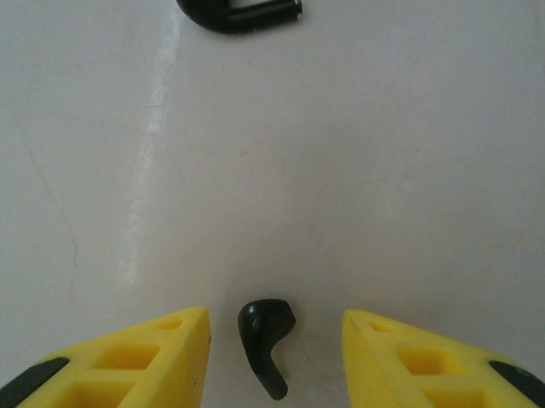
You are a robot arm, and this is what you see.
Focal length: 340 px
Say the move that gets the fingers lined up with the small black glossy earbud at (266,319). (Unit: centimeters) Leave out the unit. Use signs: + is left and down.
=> [+0.3, -0.1]
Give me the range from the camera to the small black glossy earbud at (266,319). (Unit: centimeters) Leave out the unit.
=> 9.4
